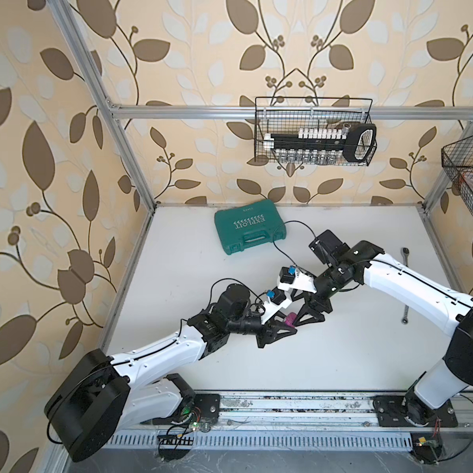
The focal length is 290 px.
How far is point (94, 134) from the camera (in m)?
0.905
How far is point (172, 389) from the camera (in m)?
0.637
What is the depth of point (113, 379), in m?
0.451
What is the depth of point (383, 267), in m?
0.552
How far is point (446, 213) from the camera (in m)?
1.158
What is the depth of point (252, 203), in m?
1.209
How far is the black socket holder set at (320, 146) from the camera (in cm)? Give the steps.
True span: about 11.5 cm
Edges: (319, 128), (321, 165)
Apparent span = sqrt((321 - 319)^2 + (165 - 128)^2) = 37 px
Depth = focal length * true span / apparent span = 290 * 11.5 / 37 = 90.1 cm
